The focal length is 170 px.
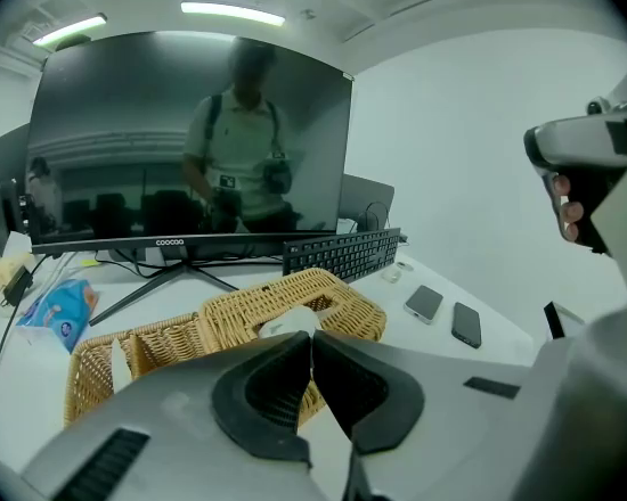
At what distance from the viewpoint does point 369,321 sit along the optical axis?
17.8 centimetres

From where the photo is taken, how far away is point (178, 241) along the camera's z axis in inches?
8.79

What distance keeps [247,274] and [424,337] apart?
397 mm

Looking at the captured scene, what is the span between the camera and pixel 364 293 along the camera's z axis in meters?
0.392

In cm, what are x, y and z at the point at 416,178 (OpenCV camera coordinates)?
(44.3, -30.7, 64.4)

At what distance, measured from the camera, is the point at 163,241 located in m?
0.211

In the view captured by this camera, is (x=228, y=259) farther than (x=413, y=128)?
No

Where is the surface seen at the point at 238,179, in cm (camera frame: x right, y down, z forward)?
(-11.6, -11.2, 24.3)

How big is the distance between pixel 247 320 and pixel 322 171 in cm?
28.0

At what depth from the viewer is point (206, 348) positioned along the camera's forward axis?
122 mm

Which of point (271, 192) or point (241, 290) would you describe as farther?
point (271, 192)

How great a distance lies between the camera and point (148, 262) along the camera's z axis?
0.287 meters

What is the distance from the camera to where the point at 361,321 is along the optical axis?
177 millimetres

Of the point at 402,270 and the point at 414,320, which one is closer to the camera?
the point at 414,320

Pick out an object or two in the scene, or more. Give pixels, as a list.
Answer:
- tissue (287, 323)

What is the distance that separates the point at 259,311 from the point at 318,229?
0.221 meters

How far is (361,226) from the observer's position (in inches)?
20.39

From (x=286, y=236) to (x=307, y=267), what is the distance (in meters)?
0.069
